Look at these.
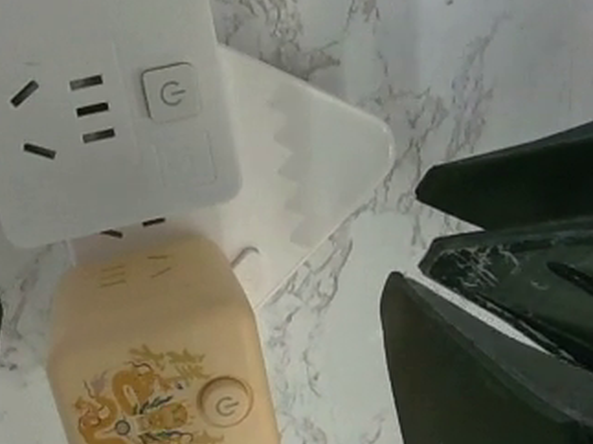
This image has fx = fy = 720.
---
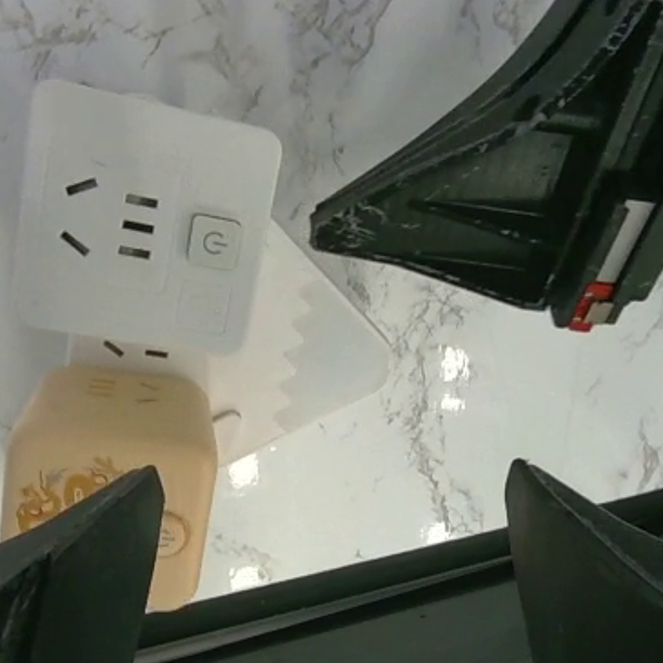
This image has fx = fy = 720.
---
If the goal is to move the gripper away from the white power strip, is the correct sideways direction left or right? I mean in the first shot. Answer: Right
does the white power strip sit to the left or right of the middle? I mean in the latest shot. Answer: Left
